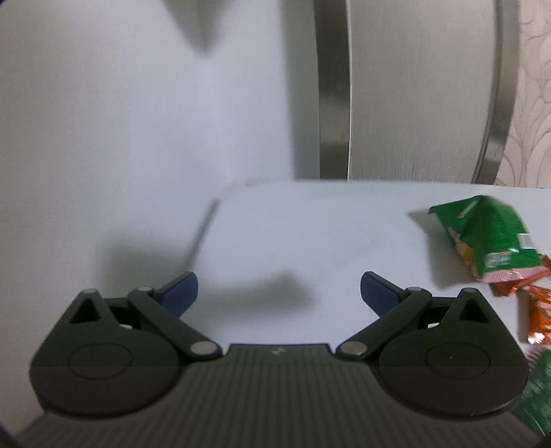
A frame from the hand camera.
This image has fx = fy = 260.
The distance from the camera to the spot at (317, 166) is 18.4 inches.
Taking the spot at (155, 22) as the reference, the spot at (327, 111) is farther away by 5.8 inches.
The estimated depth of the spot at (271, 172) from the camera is 20.8 inches.
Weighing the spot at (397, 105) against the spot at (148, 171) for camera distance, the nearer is the spot at (148, 171).
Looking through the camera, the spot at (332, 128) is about 15.9 inches away.
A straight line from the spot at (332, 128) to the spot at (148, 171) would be 11.5 inches long.
